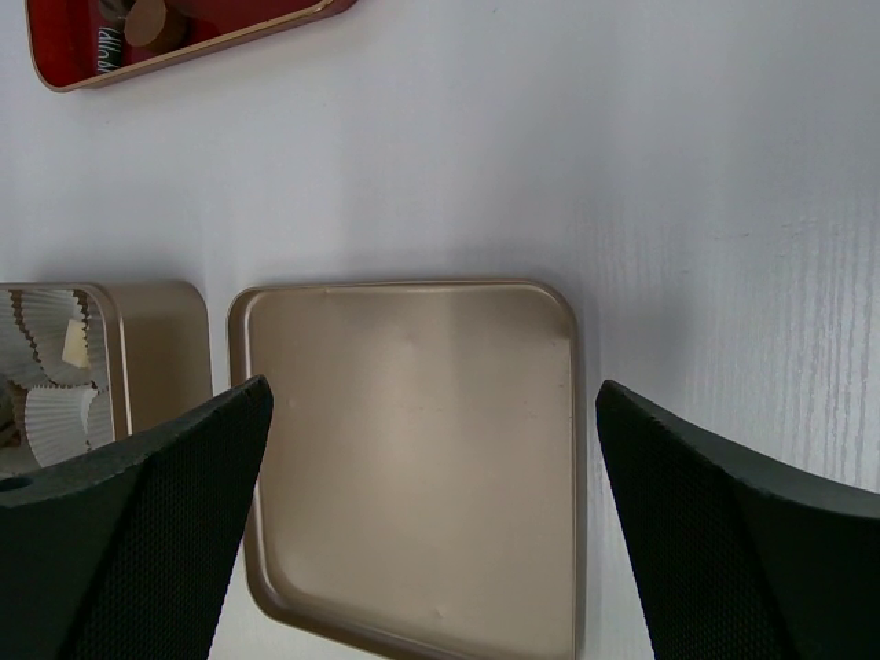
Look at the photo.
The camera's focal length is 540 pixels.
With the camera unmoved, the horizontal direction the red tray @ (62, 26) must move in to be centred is right.
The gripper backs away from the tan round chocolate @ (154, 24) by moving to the right.
